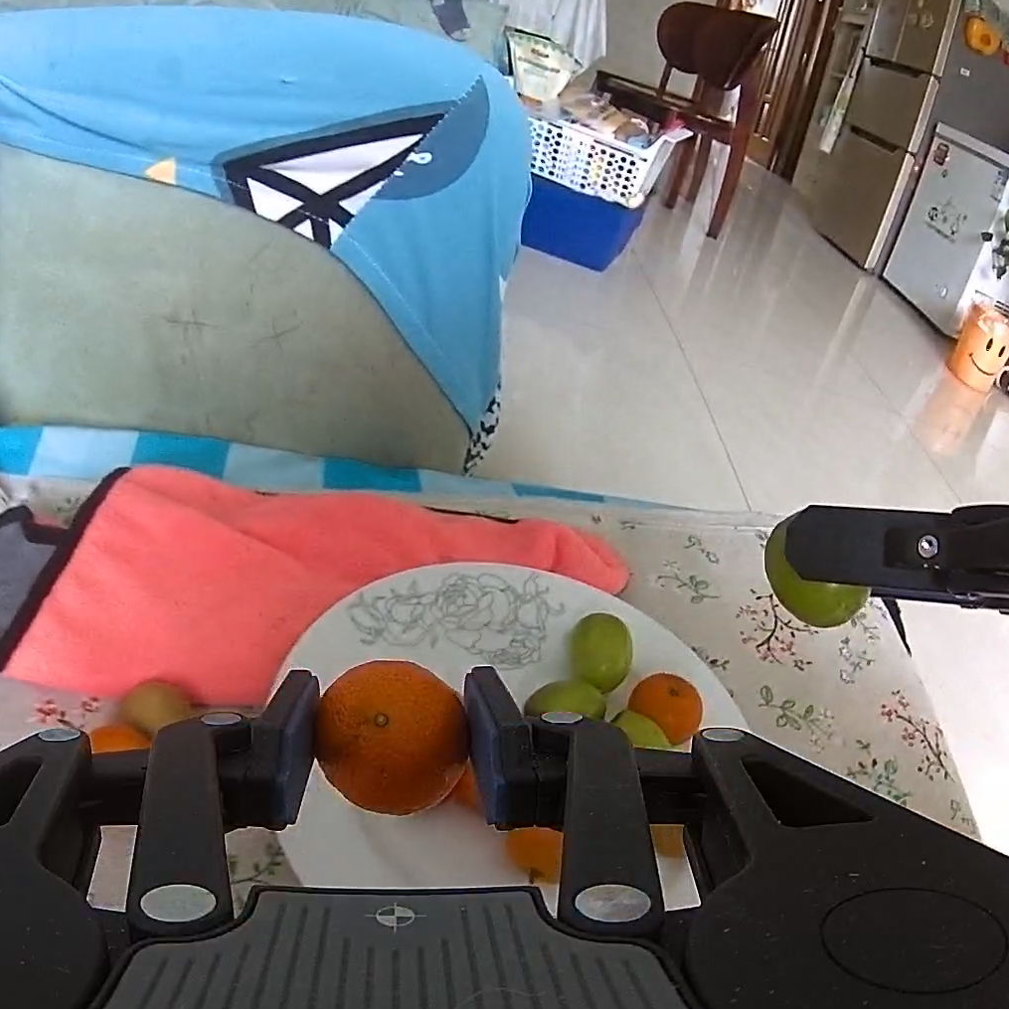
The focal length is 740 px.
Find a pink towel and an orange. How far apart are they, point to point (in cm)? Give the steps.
Pink towel: pixel (195, 582), depth: about 29.6 cm
Orange: pixel (388, 730), depth: about 13.5 cm
Difference across the image: about 8.2 cm
Depth difference = 29.6 - 13.5 = 16.1 cm
Straight-line distance = sqrt(difference across the image^2 + depth difference^2) = sqrt(8.2^2 + 16.1^2) = 18.1 cm
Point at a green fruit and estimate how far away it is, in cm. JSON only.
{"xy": [819, 603], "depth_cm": 16.7}
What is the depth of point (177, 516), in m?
0.317
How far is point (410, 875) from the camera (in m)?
0.232
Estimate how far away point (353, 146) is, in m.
0.327
